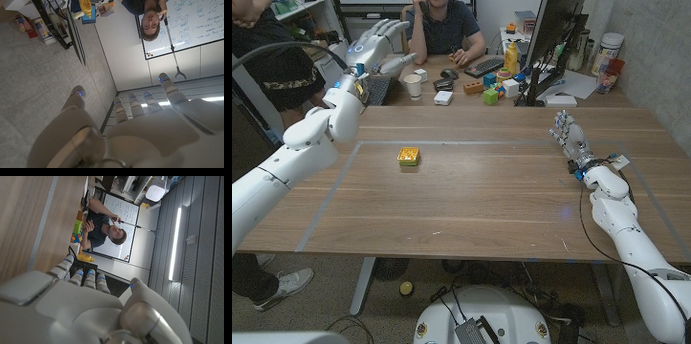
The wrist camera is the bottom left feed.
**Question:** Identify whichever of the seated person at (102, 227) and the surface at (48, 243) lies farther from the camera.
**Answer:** seated person at (102, 227)

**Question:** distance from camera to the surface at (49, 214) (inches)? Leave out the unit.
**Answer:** 8.9

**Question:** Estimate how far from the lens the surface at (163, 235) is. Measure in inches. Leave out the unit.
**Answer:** 95.8

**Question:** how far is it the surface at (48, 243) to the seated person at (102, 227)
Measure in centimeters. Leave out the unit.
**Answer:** 119.1

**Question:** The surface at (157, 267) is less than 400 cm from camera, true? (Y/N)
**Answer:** Y

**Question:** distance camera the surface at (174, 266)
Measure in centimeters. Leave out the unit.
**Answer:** 179.1

